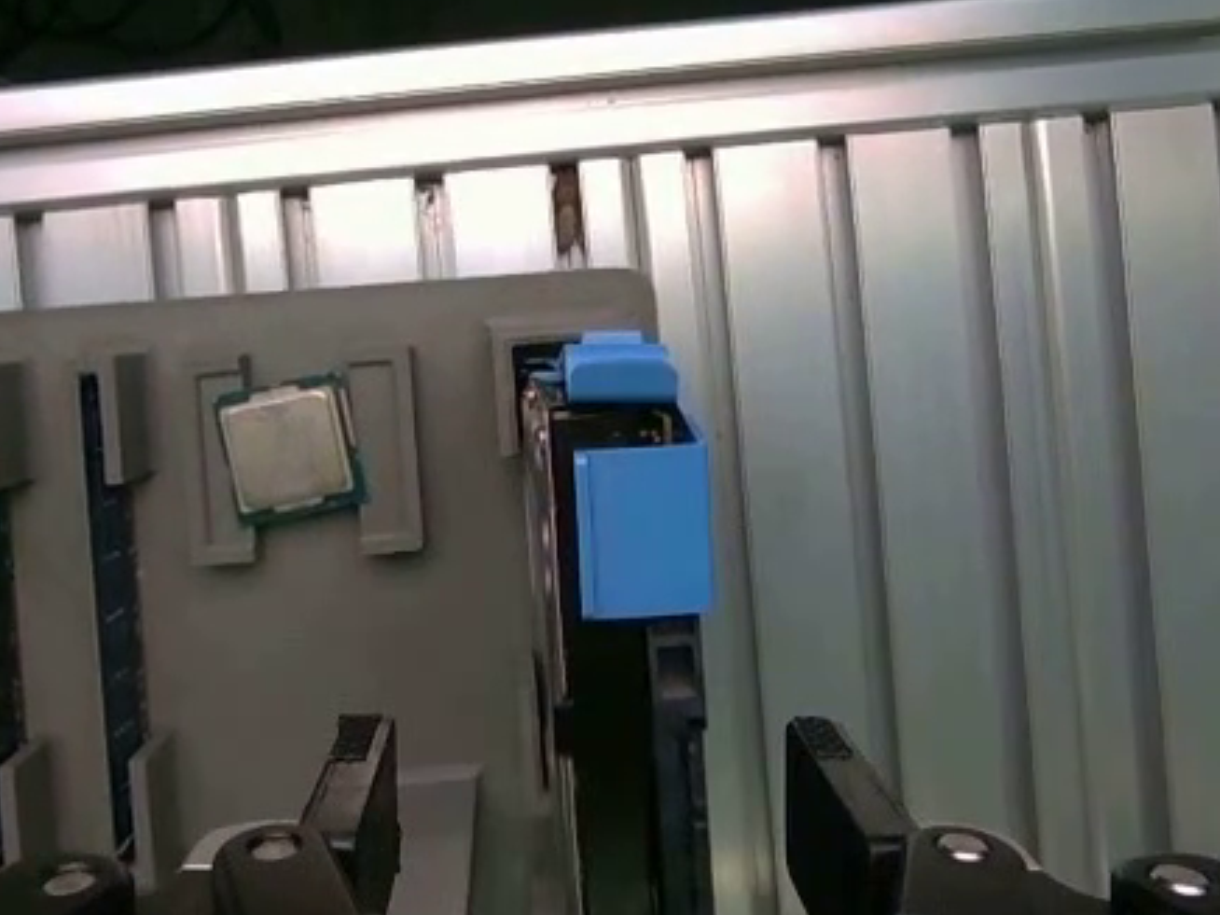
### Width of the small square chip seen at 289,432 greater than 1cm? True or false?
True

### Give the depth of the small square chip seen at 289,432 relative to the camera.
About 30.7cm

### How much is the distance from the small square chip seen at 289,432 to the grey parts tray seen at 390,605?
About 5.9cm

